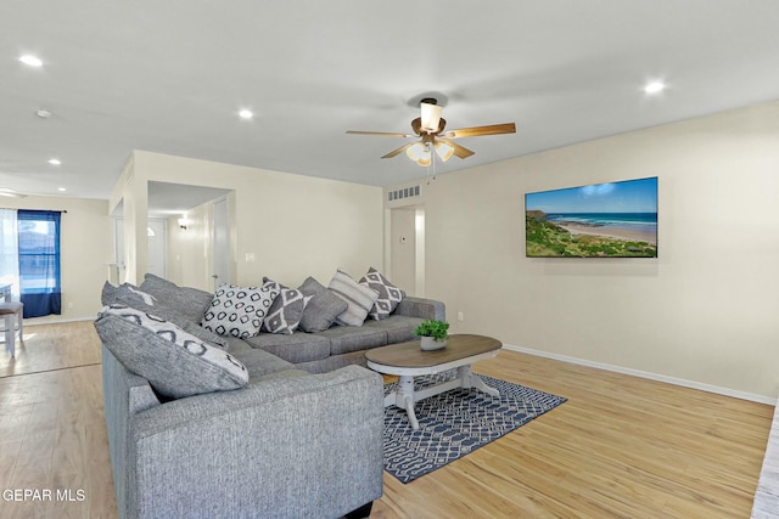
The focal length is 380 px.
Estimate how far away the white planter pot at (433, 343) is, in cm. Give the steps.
Opposite edges: (419, 343), (447, 343)
Actual size: about 20.9 cm
Apparent size = 447 - 419 = 28 px
Depth = focal length * actual size / apparent size = 380 * 20.9 / 28 = 283.6 cm
